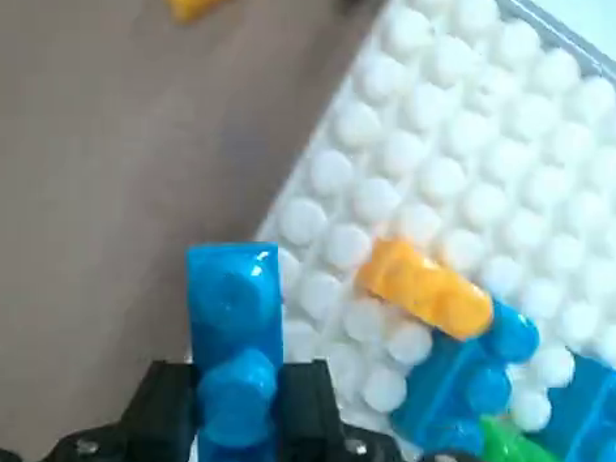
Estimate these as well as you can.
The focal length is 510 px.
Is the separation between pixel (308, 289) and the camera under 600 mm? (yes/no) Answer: Yes.
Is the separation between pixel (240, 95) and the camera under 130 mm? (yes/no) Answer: No.
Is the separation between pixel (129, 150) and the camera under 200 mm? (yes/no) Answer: No.
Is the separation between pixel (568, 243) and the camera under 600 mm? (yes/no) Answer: Yes.
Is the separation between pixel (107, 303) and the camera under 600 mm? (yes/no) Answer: Yes.
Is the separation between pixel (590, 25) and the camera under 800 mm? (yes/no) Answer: Yes.
